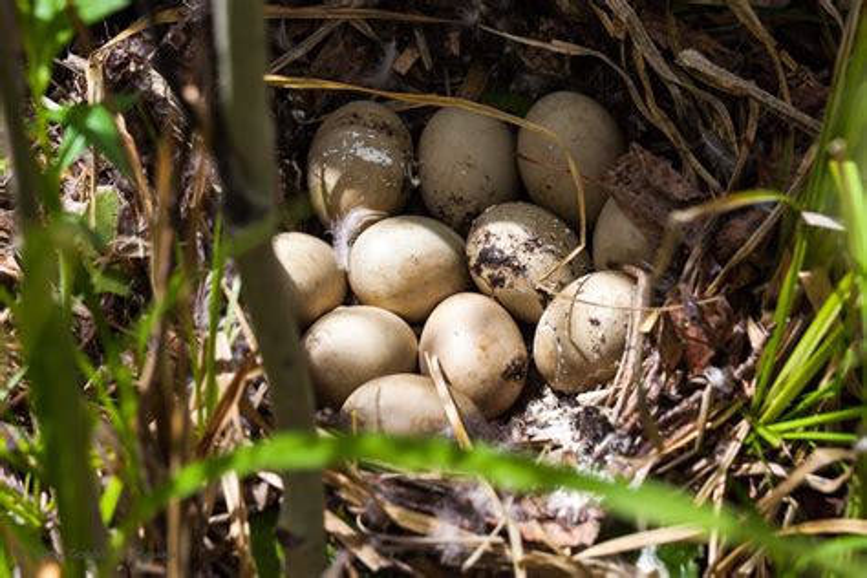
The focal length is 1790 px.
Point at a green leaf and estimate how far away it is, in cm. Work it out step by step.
Position in the image: (90, 132)
Edges: (59, 108), (128, 165)
Span in pixels = sqrt((128 - 59)^2 + (165 - 108)^2) = 89 px
Actual span ≈ 3.8 cm
Distance from the camera = focal length * actual span / span in pixels = 1790 * 3.8 / 89 = 76.4 cm
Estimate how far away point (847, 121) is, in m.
0.806
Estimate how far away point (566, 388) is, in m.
0.921
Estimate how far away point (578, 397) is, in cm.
91.5
